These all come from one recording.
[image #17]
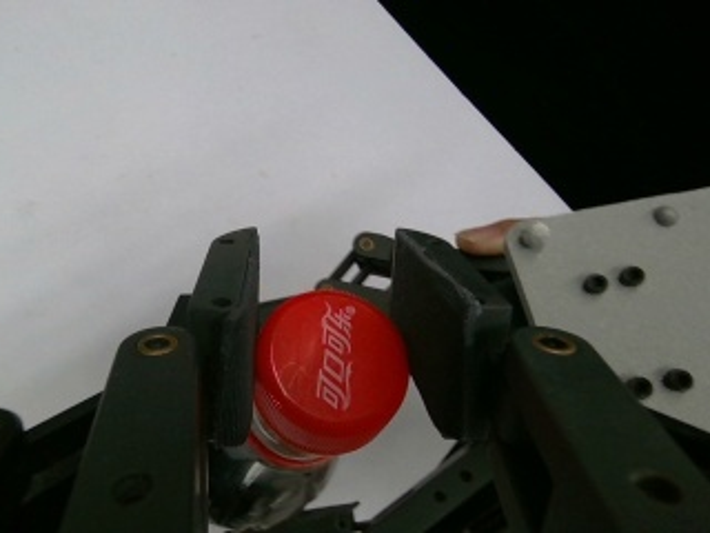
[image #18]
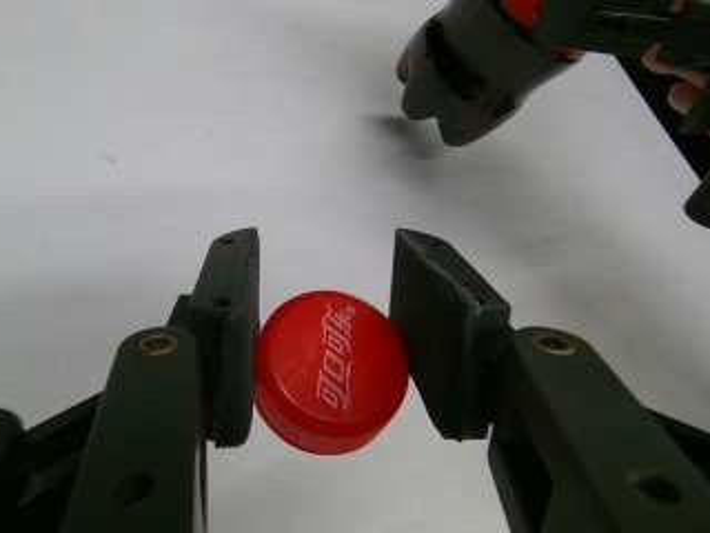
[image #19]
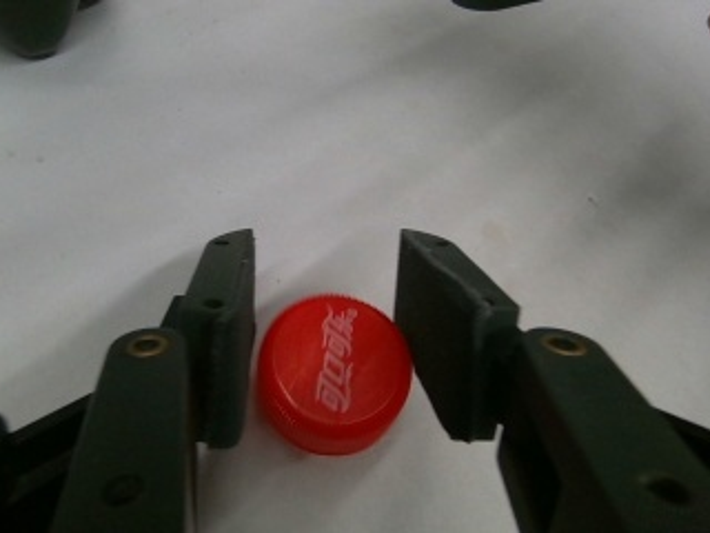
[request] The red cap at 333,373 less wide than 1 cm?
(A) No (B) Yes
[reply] A
